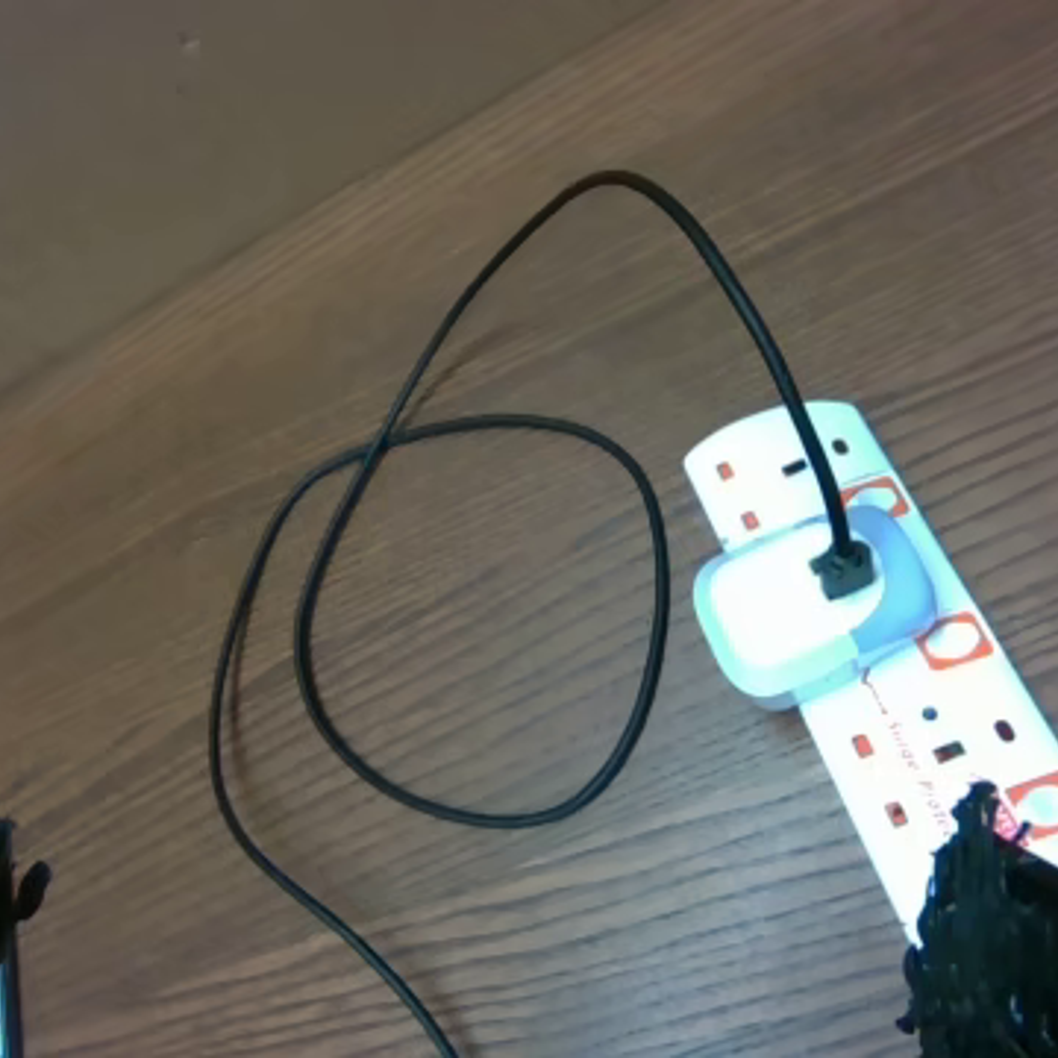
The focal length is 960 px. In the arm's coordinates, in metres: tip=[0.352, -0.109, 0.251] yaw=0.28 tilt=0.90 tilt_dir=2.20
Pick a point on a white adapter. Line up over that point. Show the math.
White adapter: pixel (792, 601)
Spot straight below the gripper: (778, 911)
Offset right in the image: about 0.020 m
Offset up in the image: about 0.088 m
Image right, in the arm's axes = (cos(yaw), sin(yaw)) = (cos(0.28), sin(0.28)) = (0.961, 0.276)
Image up, in the arm's axes = (-sin(yaw), cos(yaw)) = (-0.276, 0.961)
Move = offset right * image right + offset up * image up = 0.020 * (0.961, 0.276) + 0.088 * (-0.276, 0.961) = (-0.005, 0.090) m
Target = tip + move = (0.352, -0.109) + (-0.005, 0.090) = (0.347, -0.019) m
Distance to move = sqrt((-0.005)^2 + 0.090^2) = 0.090 m
Lined up before the move (within 0.02 m)? 0.090 >= 0.02, so no
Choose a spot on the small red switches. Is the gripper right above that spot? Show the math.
Small red switches: pixel (947, 639)
Spot straight below the gripper: (778, 911)
Offset right in the image: about 0.064 m
Offset up in the image: about 0.081 m
Image right, in the arm's axes = (cos(yaw), sin(yaw)) = (cos(0.28), sin(0.28)) = (0.961, 0.276)
Image up, in the arm's axes = (-sin(yaw), cos(yaw)) = (-0.276, 0.961)
Move = offset right * image right + offset up * image up = 0.064 * (0.961, 0.276) + 0.081 * (-0.276, 0.961) = (0.039, 0.096) m
Target = tip + move = (0.352, -0.109) + (0.039, 0.096) = (0.391, -0.013) m
Distance to move = sqrt(0.039^2 + 0.096^2) = 0.104 m
Lined up (within 0.02 m)? 0.104 >= 0.02, so no
